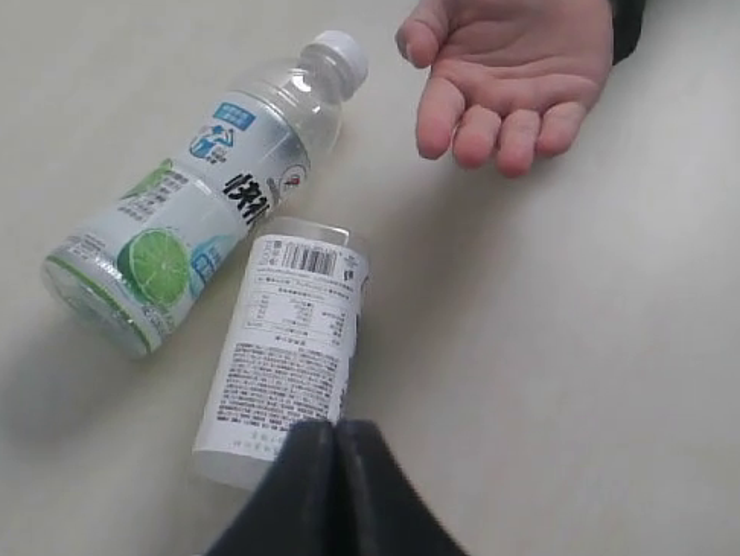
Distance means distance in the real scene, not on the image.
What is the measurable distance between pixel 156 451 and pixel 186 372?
44 mm

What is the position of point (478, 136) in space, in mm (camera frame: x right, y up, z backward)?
(47, 62, -330)

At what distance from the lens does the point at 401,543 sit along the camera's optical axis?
0.081 meters

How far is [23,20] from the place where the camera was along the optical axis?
1.670 feet

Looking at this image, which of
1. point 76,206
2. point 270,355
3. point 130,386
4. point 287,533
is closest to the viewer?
point 287,533

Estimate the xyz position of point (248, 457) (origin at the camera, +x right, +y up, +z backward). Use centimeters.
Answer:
(-5.1, -7.6, -31.4)

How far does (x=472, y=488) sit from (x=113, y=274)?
203mm

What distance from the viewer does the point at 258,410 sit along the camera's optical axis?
1.055 feet

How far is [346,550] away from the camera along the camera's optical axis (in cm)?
9.3

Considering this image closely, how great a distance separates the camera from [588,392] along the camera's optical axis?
1.341 feet

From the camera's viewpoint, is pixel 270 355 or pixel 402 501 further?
pixel 270 355

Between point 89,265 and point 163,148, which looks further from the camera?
point 163,148

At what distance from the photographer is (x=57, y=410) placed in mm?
378

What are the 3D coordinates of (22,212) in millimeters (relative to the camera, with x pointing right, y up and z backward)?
(-204, 38, -433)

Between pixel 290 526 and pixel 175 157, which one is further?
pixel 175 157

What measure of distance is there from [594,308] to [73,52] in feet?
1.225

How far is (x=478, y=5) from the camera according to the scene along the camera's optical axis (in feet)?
1.159

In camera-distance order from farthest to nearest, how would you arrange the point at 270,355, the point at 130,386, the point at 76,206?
the point at 76,206 > the point at 130,386 > the point at 270,355

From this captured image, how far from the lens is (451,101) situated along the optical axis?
339 mm

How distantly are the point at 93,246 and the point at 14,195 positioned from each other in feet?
0.420

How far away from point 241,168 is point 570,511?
0.238m

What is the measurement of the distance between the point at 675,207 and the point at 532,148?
18.0 centimetres

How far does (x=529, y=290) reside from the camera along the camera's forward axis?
1.433 feet
